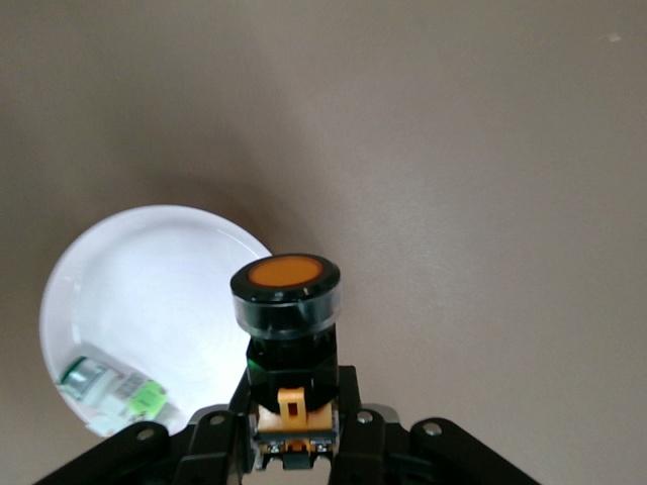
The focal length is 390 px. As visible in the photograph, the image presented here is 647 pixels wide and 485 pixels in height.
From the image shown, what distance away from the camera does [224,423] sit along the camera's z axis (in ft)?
0.375

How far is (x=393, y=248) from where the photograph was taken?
28.6 cm

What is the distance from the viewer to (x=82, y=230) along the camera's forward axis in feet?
0.925

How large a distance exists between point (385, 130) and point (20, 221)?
270 mm

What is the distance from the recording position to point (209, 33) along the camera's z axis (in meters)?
0.265

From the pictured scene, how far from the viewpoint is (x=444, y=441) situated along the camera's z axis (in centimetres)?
10.2

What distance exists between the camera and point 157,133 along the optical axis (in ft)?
0.898

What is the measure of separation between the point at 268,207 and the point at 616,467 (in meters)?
0.342

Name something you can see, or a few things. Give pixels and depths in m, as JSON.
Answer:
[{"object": "orange switch", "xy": [284, 322], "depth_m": 0.111}]

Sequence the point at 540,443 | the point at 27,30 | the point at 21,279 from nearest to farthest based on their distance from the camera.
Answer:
the point at 27,30 < the point at 21,279 < the point at 540,443

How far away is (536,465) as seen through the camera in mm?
310

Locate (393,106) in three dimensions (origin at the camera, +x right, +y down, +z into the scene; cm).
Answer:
(4.7, -9.6, 27.3)

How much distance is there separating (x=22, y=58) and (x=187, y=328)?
21.8 cm

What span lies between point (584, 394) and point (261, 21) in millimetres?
366

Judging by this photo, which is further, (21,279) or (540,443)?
(540,443)

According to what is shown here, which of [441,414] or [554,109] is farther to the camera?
[441,414]

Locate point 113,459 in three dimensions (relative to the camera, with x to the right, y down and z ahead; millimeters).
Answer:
(-54, 55, 98)

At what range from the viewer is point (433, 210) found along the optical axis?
0.927 ft
